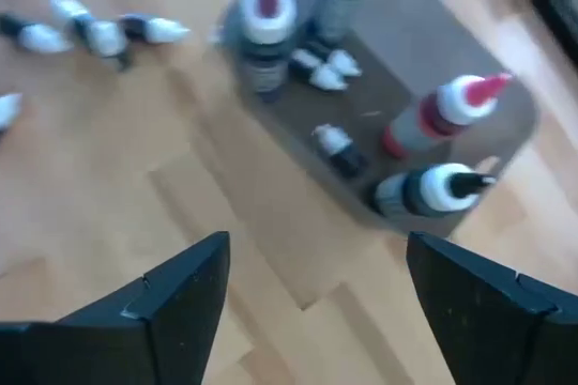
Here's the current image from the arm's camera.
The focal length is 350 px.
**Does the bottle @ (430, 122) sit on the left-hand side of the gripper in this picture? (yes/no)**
no

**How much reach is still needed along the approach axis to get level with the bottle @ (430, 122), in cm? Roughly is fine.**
Looks like 14 cm.

